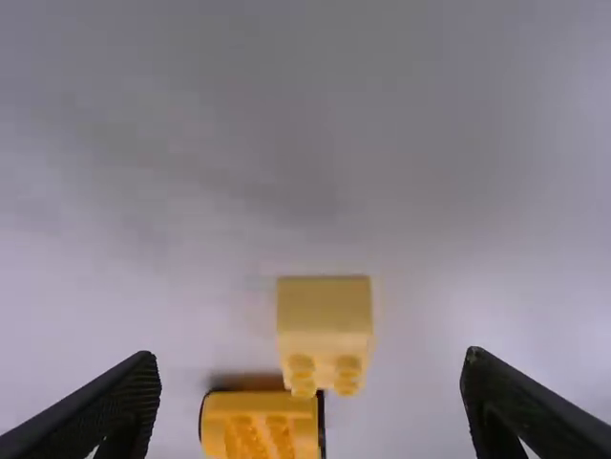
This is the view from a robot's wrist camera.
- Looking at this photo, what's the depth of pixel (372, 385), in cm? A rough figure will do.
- 19 cm
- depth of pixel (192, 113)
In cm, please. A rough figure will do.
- 8 cm
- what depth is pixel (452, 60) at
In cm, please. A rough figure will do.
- 7 cm
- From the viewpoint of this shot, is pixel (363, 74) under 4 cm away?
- No
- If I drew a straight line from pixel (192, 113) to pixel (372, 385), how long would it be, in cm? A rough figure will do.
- 16 cm
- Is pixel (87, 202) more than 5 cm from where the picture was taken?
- Yes
